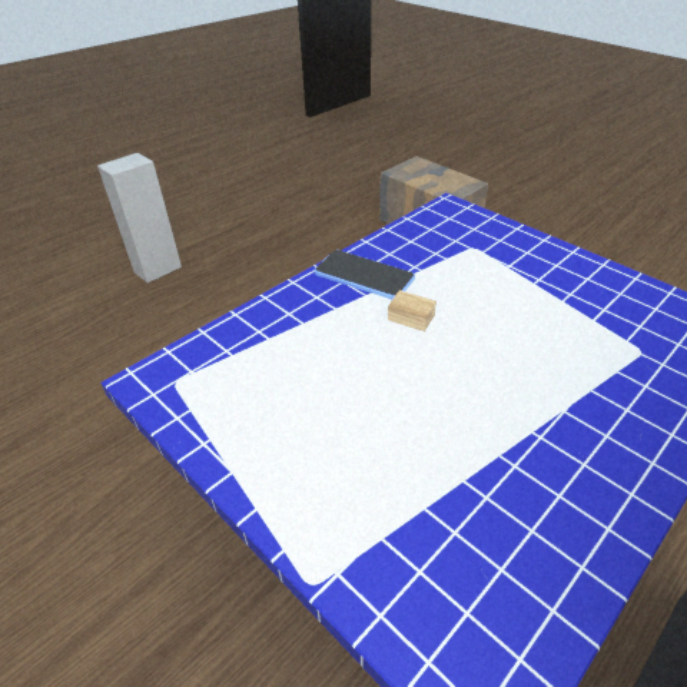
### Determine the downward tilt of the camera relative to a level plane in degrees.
~42°

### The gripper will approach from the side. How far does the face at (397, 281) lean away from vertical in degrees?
~89°

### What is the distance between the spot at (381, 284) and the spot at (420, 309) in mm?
~100 mm

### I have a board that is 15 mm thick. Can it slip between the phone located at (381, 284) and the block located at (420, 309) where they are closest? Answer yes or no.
No

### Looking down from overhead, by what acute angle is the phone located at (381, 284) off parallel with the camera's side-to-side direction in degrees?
~30°

